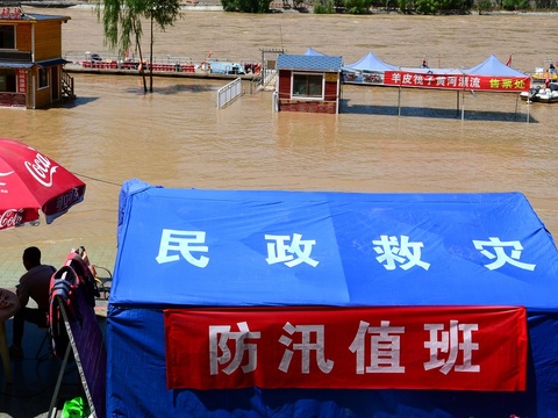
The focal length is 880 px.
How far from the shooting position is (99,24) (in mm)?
75823

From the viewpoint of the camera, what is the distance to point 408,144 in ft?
93.0

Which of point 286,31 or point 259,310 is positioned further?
point 286,31

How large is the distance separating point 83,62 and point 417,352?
4322 centimetres

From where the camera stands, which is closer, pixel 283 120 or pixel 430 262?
pixel 430 262

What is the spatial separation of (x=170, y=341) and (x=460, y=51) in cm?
6045

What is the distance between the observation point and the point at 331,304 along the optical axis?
632 centimetres

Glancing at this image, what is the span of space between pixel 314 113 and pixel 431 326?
28581mm

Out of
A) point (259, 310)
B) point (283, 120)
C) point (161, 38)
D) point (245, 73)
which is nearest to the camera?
point (259, 310)

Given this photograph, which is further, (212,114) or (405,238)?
(212,114)

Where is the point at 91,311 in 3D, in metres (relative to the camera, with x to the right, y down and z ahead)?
(-1.51, 0.83, 7.06)

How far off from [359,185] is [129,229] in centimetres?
1546

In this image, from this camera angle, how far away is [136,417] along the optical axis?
21.4 feet

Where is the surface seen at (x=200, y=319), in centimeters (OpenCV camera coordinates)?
(-56, 79, 624)

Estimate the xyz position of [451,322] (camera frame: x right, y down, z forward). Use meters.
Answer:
(1.26, 0.83, 6.42)

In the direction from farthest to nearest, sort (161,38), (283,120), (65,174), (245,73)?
(161,38) → (245,73) → (283,120) → (65,174)

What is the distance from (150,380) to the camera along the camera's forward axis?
6.48 metres

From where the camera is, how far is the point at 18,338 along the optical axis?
8166 millimetres

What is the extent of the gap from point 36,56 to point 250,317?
30.6m

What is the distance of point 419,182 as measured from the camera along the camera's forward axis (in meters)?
22.7

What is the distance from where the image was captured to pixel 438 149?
27.8 metres

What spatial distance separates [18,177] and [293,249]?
244cm

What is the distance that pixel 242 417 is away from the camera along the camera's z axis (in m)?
6.59
